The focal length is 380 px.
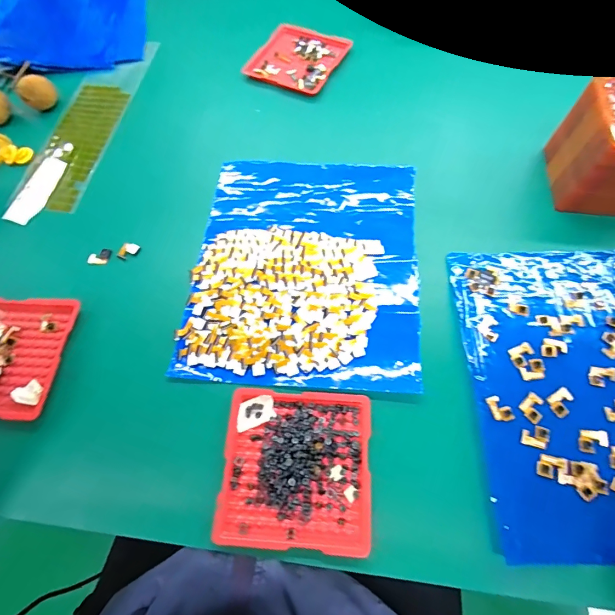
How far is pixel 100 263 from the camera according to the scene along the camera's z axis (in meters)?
0.347

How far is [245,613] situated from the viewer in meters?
0.297

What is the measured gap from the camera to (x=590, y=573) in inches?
9.22

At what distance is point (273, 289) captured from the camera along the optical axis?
0.327 meters

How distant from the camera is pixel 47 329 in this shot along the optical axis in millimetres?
318

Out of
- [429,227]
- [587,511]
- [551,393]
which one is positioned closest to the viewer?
[587,511]

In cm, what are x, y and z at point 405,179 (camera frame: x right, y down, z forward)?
(9.6, -12.5, 37.1)

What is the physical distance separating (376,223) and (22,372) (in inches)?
12.72

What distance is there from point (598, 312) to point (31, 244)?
519mm

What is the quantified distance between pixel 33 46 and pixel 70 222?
29.2 cm

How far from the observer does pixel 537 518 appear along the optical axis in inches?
9.69

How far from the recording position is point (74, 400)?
0.962 ft

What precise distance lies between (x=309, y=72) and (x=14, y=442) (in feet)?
1.523

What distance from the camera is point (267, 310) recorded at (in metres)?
0.317

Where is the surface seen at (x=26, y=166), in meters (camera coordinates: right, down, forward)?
(-0.304, -0.152, 0.409)

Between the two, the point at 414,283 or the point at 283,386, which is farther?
the point at 414,283

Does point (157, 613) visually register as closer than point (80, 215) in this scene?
Yes

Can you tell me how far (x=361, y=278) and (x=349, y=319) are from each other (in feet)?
0.133

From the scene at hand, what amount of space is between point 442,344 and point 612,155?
192 millimetres

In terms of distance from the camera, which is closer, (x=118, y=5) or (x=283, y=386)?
(x=283, y=386)

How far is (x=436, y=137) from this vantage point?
0.410 m

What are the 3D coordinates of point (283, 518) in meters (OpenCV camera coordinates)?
(-0.016, 0.140, 0.251)

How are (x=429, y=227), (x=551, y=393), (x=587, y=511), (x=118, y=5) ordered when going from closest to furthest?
(x=587, y=511)
(x=551, y=393)
(x=429, y=227)
(x=118, y=5)
